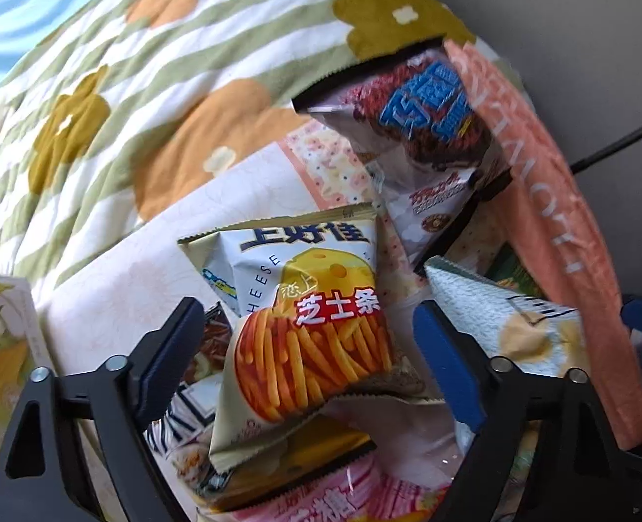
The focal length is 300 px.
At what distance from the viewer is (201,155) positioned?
39.9 centimetres

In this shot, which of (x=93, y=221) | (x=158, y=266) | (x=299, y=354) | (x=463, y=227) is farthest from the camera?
(x=93, y=221)

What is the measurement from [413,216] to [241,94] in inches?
15.21

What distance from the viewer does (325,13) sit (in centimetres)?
42.6

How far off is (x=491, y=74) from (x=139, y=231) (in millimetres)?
306

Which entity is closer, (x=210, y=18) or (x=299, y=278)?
(x=299, y=278)

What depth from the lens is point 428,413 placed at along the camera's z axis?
16.7 centimetres

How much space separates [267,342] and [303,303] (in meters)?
0.02

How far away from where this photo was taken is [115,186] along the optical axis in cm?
37.2

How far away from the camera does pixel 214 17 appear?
1.430ft

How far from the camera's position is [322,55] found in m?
0.41

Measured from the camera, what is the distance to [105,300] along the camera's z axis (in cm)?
19.2

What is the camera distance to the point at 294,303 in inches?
4.63

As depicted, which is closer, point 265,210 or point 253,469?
point 253,469

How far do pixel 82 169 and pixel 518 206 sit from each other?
0.61 metres

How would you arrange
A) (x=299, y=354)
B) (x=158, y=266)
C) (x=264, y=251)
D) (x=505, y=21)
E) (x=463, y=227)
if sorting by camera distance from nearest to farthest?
(x=299, y=354)
(x=264, y=251)
(x=463, y=227)
(x=158, y=266)
(x=505, y=21)

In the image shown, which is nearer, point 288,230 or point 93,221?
point 288,230

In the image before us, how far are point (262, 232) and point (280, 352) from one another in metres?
0.06

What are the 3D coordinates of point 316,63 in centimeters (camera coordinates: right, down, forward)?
(-0.5, -31.6, 41.3)

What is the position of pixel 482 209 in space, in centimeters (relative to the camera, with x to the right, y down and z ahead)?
(11.7, -3.4, 19.5)

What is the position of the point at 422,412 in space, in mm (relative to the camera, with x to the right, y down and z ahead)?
(64, 98, 168)

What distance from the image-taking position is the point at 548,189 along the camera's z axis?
0.514 feet

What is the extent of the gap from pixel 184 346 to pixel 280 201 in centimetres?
13.4
